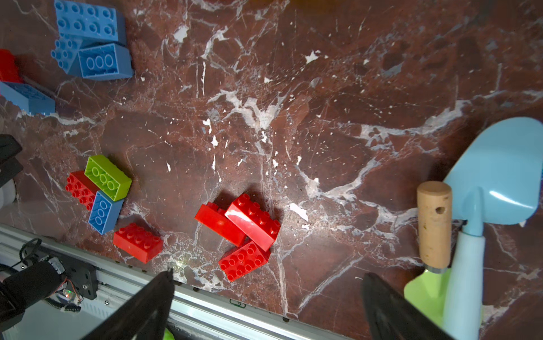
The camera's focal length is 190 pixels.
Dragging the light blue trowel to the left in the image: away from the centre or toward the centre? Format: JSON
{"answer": "toward the centre"}
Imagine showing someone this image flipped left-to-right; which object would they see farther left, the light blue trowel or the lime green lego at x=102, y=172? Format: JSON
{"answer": "the light blue trowel"}
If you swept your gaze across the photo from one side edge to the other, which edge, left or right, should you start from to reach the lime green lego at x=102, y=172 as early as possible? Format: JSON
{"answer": "left"}
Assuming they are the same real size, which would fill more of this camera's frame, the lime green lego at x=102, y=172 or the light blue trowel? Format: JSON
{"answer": "the light blue trowel"}
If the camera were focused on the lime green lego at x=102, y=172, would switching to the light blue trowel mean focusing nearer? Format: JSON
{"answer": "yes"}
